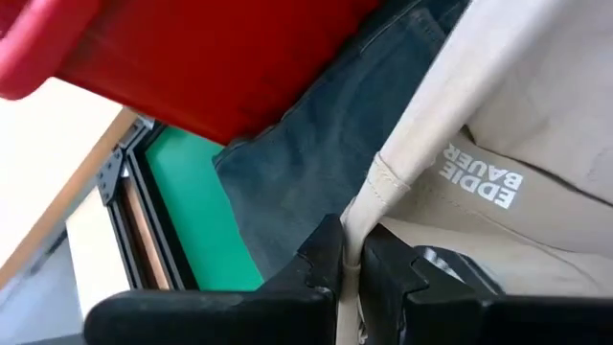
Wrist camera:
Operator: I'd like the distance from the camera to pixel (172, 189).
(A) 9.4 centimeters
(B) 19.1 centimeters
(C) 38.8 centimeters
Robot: (C) 38.8 centimeters
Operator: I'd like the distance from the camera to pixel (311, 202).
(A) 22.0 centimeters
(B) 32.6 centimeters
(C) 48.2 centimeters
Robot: (A) 22.0 centimeters
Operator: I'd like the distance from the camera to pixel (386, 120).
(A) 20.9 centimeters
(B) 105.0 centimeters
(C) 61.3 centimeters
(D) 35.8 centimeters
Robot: (A) 20.9 centimeters
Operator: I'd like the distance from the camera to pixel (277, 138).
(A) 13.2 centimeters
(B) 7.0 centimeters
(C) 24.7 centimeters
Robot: (C) 24.7 centimeters
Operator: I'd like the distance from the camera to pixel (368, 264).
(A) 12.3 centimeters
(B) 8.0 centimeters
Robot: (B) 8.0 centimeters
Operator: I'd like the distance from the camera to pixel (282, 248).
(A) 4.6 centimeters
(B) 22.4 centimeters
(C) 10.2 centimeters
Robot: (B) 22.4 centimeters
